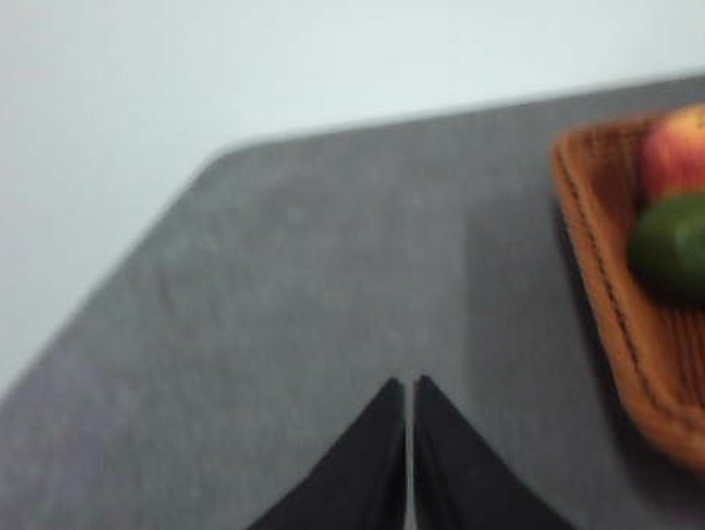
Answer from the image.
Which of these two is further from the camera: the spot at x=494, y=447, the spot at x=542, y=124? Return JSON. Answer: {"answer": "spot at x=542, y=124"}
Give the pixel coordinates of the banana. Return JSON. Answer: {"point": null}
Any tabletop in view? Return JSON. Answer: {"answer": true}
